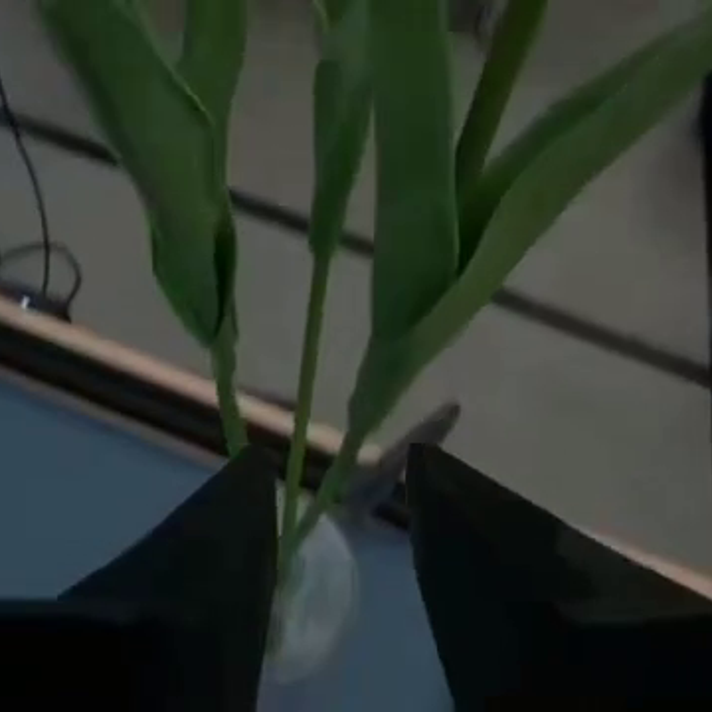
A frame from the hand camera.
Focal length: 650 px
Do I correct left or right to get aligned with the broad green leaf at (153, 121)?
=> left
What forward distance along the approach axis separates the fingertips from the broad green leaf at (153, 121), in centimetres?
=> 3.7 cm
